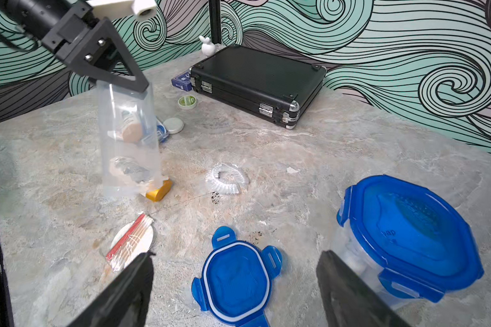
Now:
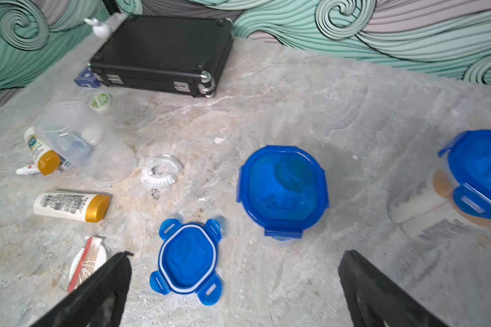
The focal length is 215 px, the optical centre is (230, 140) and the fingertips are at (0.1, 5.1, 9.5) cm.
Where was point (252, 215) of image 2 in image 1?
[369, 243]
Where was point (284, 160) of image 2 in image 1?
[407, 197]
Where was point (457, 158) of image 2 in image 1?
out of view
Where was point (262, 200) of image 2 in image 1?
[379, 232]
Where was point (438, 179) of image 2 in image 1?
out of view
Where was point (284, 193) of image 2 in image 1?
[411, 234]
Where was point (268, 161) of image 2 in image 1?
[385, 191]
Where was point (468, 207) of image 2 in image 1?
out of view
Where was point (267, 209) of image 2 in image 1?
[388, 244]
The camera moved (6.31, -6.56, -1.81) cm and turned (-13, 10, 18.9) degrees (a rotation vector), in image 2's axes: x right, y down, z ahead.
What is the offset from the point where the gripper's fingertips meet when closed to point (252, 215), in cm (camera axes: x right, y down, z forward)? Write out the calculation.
In image 1: (369, 243)
Lens distortion: small
Corrected for the turn = (369, 243) rotated by (13, -10, -18.9) degrees = (330, 146)
Shift in x = 330 - 252 = 78 px
Pixels from centre = 330 - 230 = 100 px
Depth = (focal length * move right - pixels from centre * move ahead) / shift = (215 * 6.31 - 100 * (-1.81)) / 78 = (1356.65 - (-181)) / 78 = 1537.65 / 78 = 19.7 cm
Right of the camera ≈ 2.0 cm
Down from the camera ≈ 6.4 cm
From the fingertips = (right, down, depth) - fingertips = (2.0, 6.4, 19.7) - (0.1, 5.1, 9.5) = (1.9, 1.3, 10.2) cm
Between the fingers? no
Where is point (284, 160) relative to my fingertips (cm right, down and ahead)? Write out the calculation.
In image 1: (407, 197)
Lens distortion: small
Corrected for the turn = (407, 197) rotated by (13, -10, -18.9) degrees = (351, 97)
Shift in x = 351 - 284 = 67 px
Pixels from centre = 351 - 230 = 121 px
Depth = (focal length * move right - pixels from centre * move ahead) / shift = (215 * 6.31 - 121 * (-1.81)) / 67 = (1356.65 - (-219.01)) / 67 = 1575.66 / 67 = 23.5 cm
Right of the camera ≈ 5.8 cm
Down from the camera ≈ 2.0 cm
From the fingertips = (right, down, depth) - fingertips = (5.8, 2.0, 23.5) - (0.1, 5.1, 9.5) = (5.7, -3.1, 14.0) cm
Between the fingers? no
